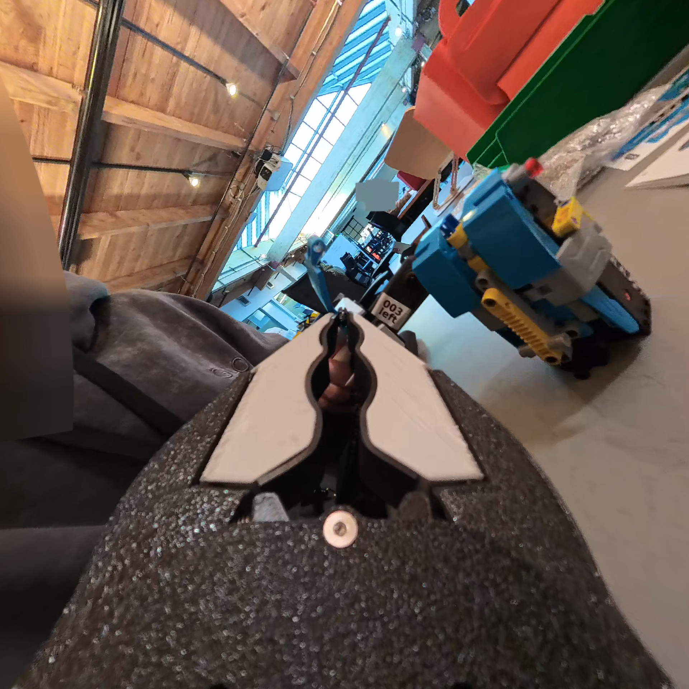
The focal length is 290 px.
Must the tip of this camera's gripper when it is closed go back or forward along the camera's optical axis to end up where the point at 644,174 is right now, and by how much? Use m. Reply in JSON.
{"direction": "forward", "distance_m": 0.088}

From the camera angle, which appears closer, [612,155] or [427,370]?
[427,370]

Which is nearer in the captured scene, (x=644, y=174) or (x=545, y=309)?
(x=545, y=309)

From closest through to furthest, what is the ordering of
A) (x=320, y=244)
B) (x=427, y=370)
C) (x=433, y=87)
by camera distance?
1. (x=427, y=370)
2. (x=320, y=244)
3. (x=433, y=87)

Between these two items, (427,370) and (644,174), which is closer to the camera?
(427,370)

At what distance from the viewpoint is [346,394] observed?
1.042ft

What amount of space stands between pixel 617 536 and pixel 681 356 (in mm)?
88

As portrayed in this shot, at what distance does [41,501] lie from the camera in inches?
7.40

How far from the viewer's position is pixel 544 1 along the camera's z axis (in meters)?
0.484

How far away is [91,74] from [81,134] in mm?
442

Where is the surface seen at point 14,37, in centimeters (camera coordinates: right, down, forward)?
(-214.8, -199.8, 187.9)

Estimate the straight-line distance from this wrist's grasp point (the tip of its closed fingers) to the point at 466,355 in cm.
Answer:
18.0

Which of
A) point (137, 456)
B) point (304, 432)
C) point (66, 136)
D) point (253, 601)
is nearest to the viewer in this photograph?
point (253, 601)

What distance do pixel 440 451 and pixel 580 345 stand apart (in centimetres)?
15.4

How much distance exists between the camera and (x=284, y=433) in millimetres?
74

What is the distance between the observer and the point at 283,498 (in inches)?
2.74

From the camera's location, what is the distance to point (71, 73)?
7.335 ft

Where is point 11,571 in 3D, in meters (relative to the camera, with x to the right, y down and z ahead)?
(-0.177, 0.121, 0.154)

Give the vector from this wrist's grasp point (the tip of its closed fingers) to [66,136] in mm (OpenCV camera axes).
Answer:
(-2368, -1760, 2311)

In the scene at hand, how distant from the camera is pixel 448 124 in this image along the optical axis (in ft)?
2.375

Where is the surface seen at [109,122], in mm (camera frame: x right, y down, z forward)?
(-2057, -1947, 2532)

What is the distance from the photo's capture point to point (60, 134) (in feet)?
7.939

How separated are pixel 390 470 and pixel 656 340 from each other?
0.171 metres

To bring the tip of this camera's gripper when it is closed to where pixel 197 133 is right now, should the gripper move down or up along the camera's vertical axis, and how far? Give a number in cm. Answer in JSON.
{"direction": "up", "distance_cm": 246.4}

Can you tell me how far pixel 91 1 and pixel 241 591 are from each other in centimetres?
364.0

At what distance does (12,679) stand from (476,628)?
9.18 inches

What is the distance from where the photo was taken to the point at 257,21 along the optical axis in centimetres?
325.0
